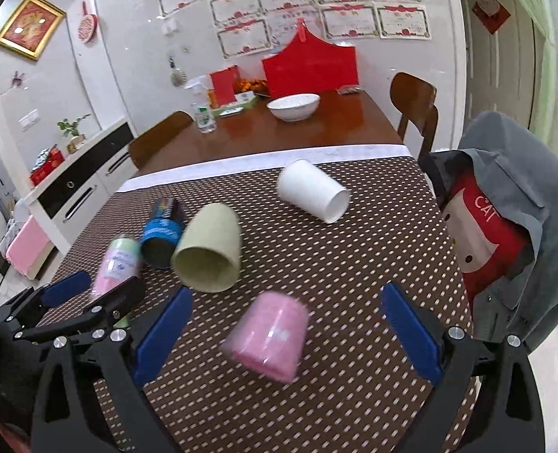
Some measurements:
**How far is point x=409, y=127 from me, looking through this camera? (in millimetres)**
1101 millimetres.

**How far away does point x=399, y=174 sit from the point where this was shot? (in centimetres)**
37.2 centimetres.

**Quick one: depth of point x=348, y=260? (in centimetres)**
27.3 centimetres.

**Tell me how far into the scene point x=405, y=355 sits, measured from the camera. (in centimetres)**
17.7 centimetres.

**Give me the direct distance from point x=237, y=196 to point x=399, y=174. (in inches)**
11.6 inches.

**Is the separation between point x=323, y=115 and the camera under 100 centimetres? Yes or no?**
Yes.

